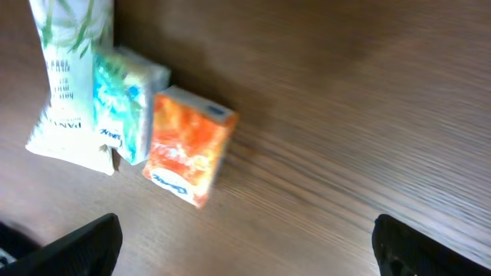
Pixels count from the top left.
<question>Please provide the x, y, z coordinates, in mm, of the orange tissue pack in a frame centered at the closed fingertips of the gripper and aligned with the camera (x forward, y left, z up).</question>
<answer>(60, 30, 43)</answer>
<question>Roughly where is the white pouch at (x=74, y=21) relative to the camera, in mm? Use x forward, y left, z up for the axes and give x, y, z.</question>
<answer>(151, 104, 71)</answer>
